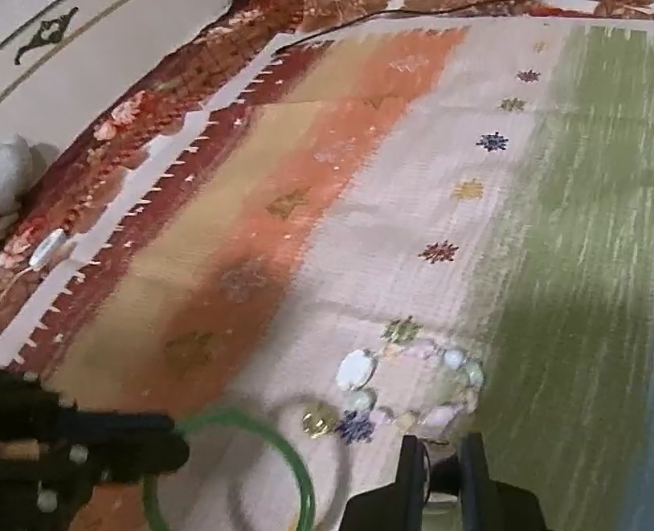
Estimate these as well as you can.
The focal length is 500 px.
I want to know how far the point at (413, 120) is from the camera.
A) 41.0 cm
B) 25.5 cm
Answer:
A)
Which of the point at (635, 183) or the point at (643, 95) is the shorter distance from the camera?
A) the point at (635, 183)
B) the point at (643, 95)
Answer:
A)
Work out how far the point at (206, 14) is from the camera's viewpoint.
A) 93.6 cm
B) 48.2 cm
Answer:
A)
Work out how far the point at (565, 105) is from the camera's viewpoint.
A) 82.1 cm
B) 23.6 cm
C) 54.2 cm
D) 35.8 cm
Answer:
D)
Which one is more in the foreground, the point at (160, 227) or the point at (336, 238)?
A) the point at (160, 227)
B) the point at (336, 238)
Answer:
B)
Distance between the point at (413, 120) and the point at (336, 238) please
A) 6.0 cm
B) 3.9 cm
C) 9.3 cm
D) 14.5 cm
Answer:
D)
